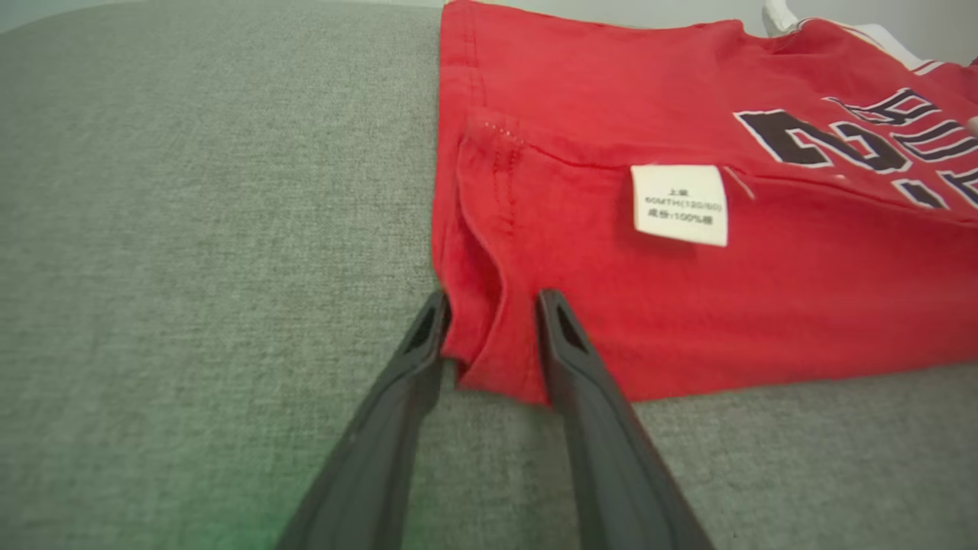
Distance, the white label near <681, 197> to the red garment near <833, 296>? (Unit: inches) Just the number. 2.3
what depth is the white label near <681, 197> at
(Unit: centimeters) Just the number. 10.8
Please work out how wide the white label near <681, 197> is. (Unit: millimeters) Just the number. 27
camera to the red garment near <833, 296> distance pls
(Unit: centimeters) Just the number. 11.0
